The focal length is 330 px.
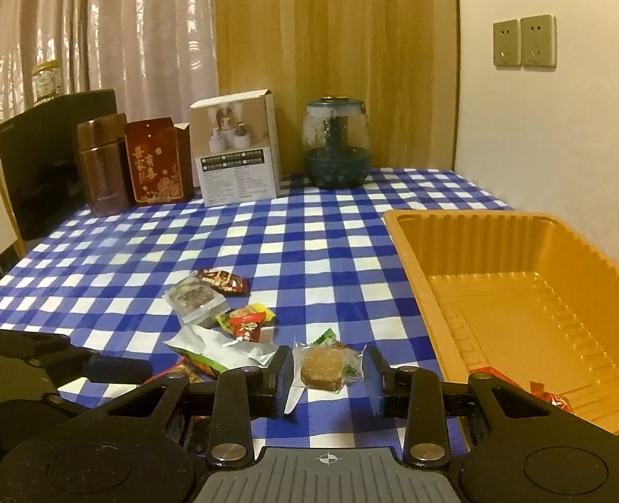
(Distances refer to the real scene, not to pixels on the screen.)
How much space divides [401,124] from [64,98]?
836 mm

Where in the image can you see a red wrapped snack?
(550, 397)

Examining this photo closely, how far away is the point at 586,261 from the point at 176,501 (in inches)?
14.17

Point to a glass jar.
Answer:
(338,146)

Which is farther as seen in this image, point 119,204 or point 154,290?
point 119,204

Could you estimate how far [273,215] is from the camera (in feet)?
1.69

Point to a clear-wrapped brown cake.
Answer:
(322, 365)

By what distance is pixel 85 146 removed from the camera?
529mm

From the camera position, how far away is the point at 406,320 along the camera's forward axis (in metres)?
0.28

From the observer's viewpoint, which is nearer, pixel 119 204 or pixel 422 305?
pixel 422 305

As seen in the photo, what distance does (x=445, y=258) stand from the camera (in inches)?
13.08

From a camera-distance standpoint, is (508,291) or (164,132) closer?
(508,291)

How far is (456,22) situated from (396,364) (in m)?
0.72

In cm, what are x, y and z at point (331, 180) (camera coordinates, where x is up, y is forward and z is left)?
(12.7, 59.8, -3.8)

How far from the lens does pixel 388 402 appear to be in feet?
0.29

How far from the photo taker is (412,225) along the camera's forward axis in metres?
0.33

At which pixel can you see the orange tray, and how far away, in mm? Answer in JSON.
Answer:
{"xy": [412, 272], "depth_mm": 228}

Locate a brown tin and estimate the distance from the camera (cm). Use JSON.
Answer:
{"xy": [102, 164], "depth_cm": 54.9}

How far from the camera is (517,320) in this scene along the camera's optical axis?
26.4 centimetres

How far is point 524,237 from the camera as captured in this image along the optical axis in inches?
12.62

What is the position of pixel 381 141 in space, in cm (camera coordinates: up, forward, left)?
(23.7, 68.8, -15.0)

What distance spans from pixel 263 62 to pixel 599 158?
599 millimetres
